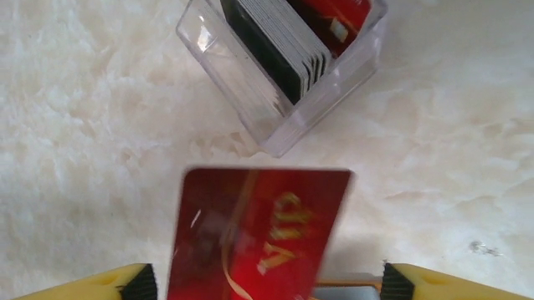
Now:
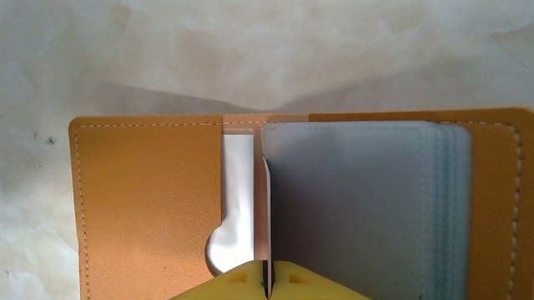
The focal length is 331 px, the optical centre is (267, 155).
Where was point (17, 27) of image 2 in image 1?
[159, 192]
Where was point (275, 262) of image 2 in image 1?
on the gripper
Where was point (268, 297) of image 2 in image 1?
on the gripper
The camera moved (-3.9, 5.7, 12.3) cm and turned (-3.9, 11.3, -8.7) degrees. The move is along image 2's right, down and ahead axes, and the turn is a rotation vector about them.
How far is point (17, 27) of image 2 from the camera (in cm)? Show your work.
In image 1: (159, 192)
Lens distortion: small
Without the rotation = (159, 192) rotated by (3.9, -11.3, 8.7) degrees = (78, 148)
Disparity in y = 148 - 27 = 121 px
Pixels from centre = 148 - 155 = -7 px
Depth = (focal length * move down - pixels from centre * move ahead) / disparity = (331 * 5.7 - (-7) * 12.3) / 121 = (1886.7 - (-86.1)) / 121 = 1972.8 / 121 = 16.3 cm
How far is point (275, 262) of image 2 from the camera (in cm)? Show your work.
In image 1: it moves with the camera, so can't triangulate
Estimated depth ~ 8.8 cm
